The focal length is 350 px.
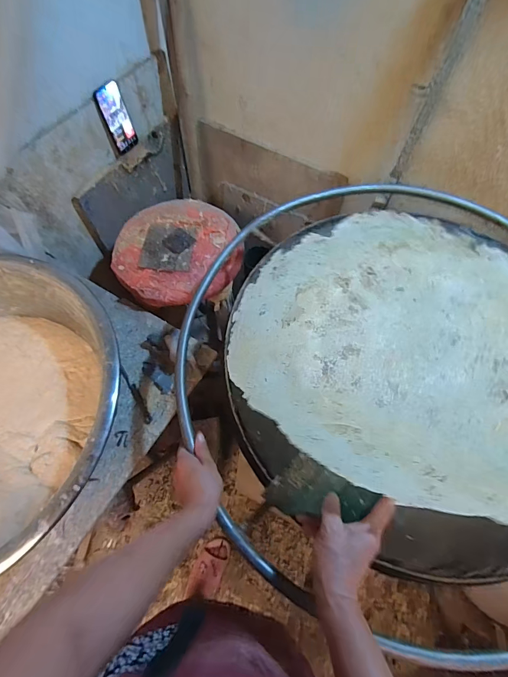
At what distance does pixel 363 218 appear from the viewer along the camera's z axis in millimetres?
732

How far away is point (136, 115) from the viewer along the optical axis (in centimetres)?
97.4

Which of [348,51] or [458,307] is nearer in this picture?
[458,307]

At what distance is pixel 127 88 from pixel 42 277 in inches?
22.64

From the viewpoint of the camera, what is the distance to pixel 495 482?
45.2 centimetres

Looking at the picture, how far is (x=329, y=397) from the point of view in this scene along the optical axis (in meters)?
0.552

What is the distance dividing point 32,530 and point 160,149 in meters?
1.036

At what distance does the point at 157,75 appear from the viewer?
1.004m

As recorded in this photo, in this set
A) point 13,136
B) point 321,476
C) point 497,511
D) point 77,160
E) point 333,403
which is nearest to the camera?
point 497,511

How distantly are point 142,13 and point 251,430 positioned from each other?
1053 millimetres

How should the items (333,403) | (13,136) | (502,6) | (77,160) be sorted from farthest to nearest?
1. (77,160)
2. (13,136)
3. (502,6)
4. (333,403)

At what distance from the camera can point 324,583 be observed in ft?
1.236

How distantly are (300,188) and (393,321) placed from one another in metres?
0.635

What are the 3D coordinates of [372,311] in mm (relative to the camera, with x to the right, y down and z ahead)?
(212, -48, 632)

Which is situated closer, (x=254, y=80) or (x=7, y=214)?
(x=7, y=214)

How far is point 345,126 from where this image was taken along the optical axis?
0.900 m

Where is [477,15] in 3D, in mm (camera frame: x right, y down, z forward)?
(392, -566, 621)

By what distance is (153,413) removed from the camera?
2.471 feet

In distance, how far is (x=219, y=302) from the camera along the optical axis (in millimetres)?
951

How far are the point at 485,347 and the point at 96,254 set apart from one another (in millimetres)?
1036

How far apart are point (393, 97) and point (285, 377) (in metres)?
0.691

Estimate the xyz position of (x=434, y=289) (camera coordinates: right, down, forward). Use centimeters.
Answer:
(33.1, -9.0, 64.8)

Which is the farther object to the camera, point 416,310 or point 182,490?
point 416,310
